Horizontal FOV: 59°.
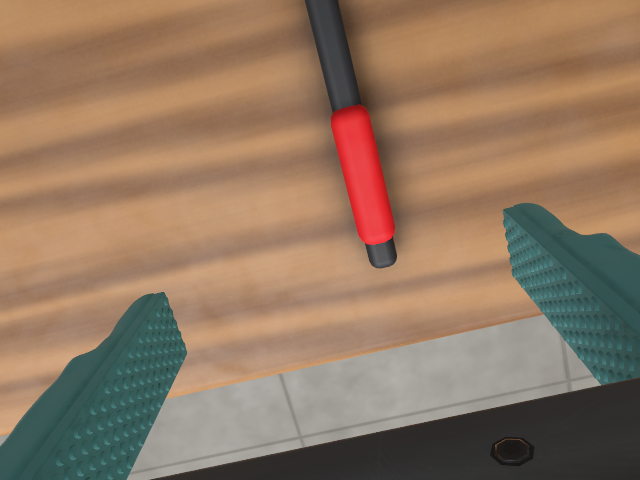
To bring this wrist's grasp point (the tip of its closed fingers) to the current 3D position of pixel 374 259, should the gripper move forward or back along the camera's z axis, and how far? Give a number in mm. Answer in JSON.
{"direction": "forward", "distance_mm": 150}

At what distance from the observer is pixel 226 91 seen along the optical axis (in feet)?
1.065

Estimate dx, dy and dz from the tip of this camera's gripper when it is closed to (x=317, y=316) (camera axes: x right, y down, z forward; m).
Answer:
(-0.007, 0.035, 0.181)

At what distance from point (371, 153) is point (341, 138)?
0.060ft

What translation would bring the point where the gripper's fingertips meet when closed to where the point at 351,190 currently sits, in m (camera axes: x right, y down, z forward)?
(0.012, -0.042, 0.134)

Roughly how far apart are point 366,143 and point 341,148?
1.4 cm

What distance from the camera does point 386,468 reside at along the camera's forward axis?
0.067 meters

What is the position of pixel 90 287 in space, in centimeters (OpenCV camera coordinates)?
(-14.7, 3.0, 36.4)

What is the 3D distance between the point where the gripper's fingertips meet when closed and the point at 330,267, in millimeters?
171

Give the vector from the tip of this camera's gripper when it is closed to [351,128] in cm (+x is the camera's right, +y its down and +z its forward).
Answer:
(1.1, -7.4, 12.1)

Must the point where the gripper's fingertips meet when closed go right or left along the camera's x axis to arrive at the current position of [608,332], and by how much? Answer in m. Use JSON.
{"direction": "right", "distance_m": 0.051}

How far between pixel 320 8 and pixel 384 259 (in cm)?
14.2

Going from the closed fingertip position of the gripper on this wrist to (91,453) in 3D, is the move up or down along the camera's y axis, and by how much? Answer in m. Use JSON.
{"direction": "down", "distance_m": 0.032}

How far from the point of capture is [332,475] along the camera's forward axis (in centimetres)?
6.8

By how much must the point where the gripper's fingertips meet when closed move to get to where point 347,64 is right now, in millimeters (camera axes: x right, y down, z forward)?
(9, -108, 117)

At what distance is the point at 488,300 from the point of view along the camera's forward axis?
361mm

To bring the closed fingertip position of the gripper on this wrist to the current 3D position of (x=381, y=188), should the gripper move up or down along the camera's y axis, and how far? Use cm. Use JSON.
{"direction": "up", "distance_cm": 4.3}

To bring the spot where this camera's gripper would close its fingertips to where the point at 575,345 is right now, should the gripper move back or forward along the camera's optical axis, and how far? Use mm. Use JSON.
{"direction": "back", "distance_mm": 50}

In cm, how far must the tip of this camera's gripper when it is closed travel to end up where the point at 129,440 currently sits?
7.7

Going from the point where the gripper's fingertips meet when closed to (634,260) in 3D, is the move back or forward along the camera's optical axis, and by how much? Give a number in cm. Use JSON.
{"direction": "back", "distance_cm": 6.4}
